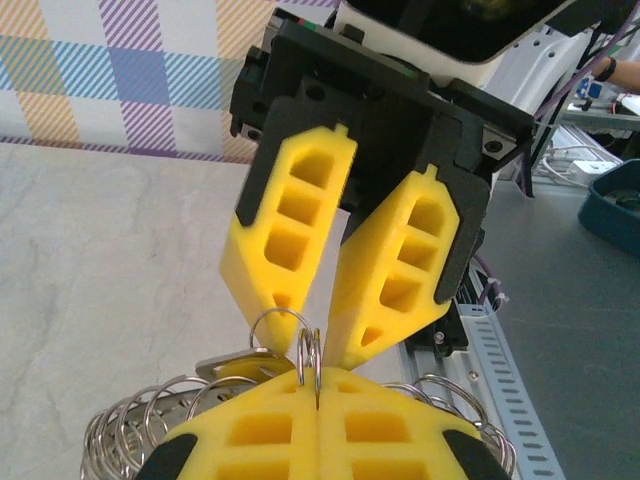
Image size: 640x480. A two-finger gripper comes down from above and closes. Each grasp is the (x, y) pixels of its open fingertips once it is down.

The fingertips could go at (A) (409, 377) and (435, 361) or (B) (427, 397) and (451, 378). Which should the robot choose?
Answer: B

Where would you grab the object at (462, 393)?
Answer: [[448, 375], [453, 426]]

